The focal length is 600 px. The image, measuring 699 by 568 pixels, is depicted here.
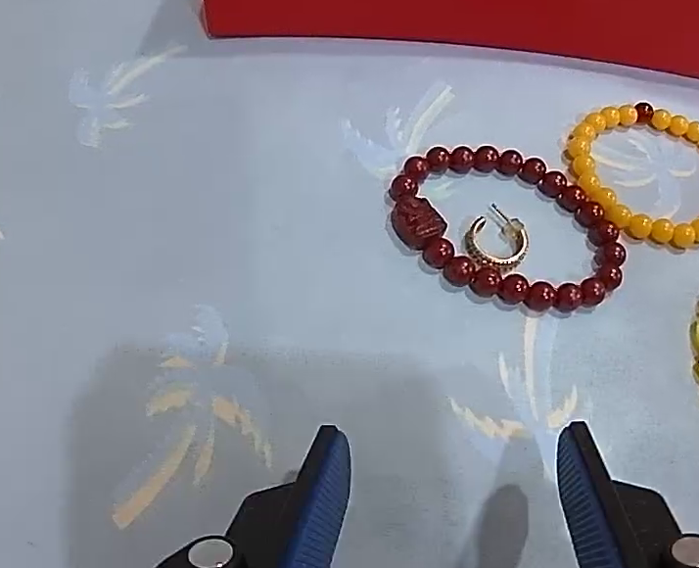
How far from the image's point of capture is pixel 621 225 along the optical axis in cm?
17.0

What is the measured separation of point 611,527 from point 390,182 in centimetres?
12.3

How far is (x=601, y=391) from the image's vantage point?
0.146 m

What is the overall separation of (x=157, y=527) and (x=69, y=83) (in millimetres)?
158

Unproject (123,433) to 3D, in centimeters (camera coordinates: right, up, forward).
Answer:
(-5.6, -3.6, 13.8)

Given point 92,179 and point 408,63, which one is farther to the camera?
point 408,63

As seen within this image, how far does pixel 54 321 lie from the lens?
0.152m

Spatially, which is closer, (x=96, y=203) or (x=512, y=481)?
(x=512, y=481)

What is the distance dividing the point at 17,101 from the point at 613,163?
0.216 meters

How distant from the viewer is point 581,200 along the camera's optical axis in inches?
6.77

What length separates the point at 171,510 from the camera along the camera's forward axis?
129 mm

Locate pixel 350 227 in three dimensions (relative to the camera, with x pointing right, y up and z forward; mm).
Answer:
(0, 16, 169)

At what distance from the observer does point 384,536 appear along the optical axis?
128 millimetres

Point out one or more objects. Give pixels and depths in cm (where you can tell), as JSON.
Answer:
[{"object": "orange bead bracelet", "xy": [654, 188]}, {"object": "red tray", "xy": [449, 8], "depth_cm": 19.3}, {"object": "dark red bead bracelet", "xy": [507, 231]}]

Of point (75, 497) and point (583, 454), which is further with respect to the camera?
point (75, 497)

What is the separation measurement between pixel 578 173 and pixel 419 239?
60 millimetres

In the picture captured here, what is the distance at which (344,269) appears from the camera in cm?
16.3

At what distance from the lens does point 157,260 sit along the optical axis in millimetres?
163
